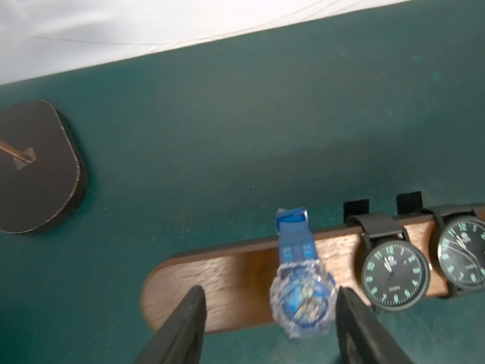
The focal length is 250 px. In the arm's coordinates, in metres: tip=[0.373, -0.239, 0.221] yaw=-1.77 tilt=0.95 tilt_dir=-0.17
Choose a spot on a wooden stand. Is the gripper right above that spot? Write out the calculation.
Wooden stand: pixel (227, 279)
Going straight down, the gripper lands at: (275, 301)
Error right in the image ≈ -0.029 m
Error up in the image ≈ 0.012 m
Image right, in the arm's axes = (cos(yaw), sin(yaw)) = (cos(-1.77), sin(-1.77)) = (-0.198, -0.980)
Image up, in the arm's axes = (-sin(yaw), cos(yaw)) = (0.980, -0.198)
Move = error right × image right + error up × image up = -0.029 × (-0.198, -0.980) + 0.012 × (0.980, -0.198) = (0.018, 0.026) m
Goal = tip + move = (0.373, -0.239) + (0.018, 0.026) = (0.391, -0.213) m
Length of the move = √(0.018² + 0.026²) = 0.032 m
Lined up (within 0.02 m)? 0.032 ≥ 0.02, so no
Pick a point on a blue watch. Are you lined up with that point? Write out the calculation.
Blue watch: pixel (304, 301)
Going straight down, the gripper lands at: (275, 301)
Error right in the image ≈ 0.016 m
Error up in the image ≈ 0.000 m
Image right, in the arm's axes = (cos(yaw), sin(yaw)) = (cos(-1.77), sin(-1.77)) = (-0.198, -0.980)
Image up, in the arm's axes = (-sin(yaw), cos(yaw)) = (0.980, -0.198)
Move = error right × image right + error up × image up = 0.016 × (-0.198, -0.980) + 0.000 × (0.980, -0.198) = (-0.003, -0.016) m
Goal = tip + move = (0.373, -0.239) + (-0.003, -0.016) = (0.370, -0.255) m
Length of the move = √((-0.003)² + (-0.016)²) = 0.016 m
Lined up (within 0.02 m)? 0.016 < 0.02, so yes
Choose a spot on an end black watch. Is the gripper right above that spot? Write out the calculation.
End black watch: pixel (471, 254)
Going straight down, the gripper lands at: (275, 301)
Error right in the image ≈ 0.115 m
Error up in the image ≈ 0.022 m
Image right, in the arm's axes = (cos(yaw), sin(yaw)) = (cos(-1.77), sin(-1.77)) = (-0.198, -0.980)
Image up, in the arm's axes = (-sin(yaw), cos(yaw)) = (0.980, -0.198)
Move = error right × image right + error up × image up = 0.115 × (-0.198, -0.980) + 0.022 × (0.980, -0.198) = (-0.001, -0.117) m
Goal = tip + move = (0.373, -0.239) + (-0.001, -0.117) = (0.372, -0.356) m
Length of the move = √((-0.001)² + (-0.117)²) = 0.117 m
Lined up (within 0.02 m)? 0.117 ≥ 0.02, so no
